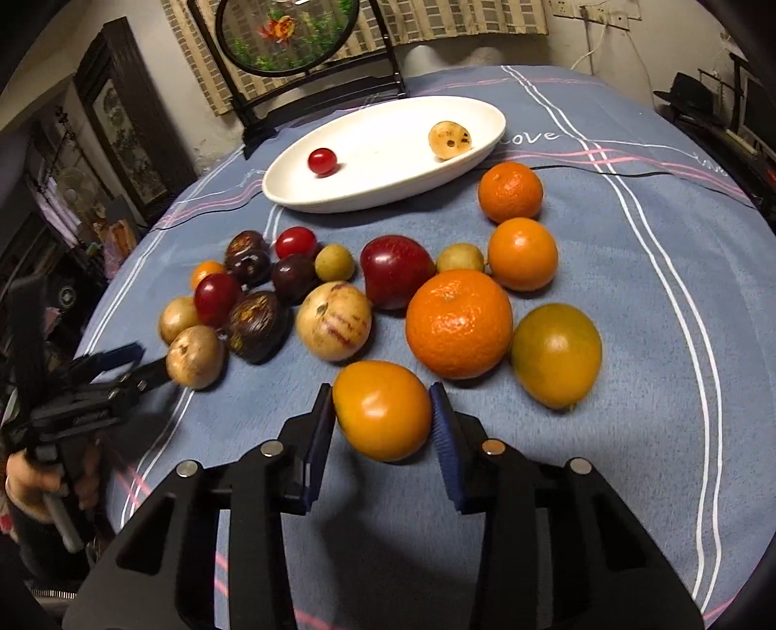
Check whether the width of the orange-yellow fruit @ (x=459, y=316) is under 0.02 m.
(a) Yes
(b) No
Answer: (b)
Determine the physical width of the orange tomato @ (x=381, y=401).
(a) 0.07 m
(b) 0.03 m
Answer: (b)
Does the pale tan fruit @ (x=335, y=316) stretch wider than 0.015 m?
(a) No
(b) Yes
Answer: (b)
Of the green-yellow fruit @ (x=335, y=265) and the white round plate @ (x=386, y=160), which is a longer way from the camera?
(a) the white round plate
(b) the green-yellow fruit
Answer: (a)
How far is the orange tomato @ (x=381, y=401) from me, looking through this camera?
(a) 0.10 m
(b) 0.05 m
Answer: (a)
